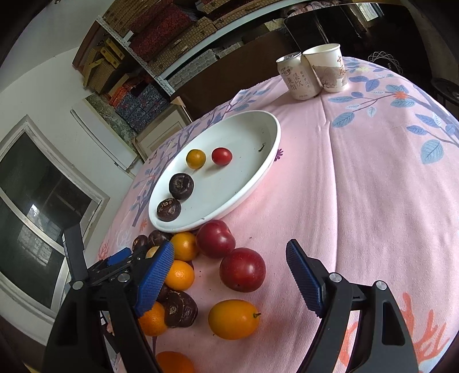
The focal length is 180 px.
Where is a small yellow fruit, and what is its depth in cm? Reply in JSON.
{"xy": [196, 158], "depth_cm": 30.9}
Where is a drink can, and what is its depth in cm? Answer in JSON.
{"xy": [298, 76], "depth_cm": 24.3}
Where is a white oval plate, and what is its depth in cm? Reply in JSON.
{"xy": [233, 179], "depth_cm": 24.5}
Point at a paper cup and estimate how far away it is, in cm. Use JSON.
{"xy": [328, 67], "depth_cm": 19.9}
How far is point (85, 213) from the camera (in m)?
1.067
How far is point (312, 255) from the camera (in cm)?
12.8
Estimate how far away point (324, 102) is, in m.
0.236
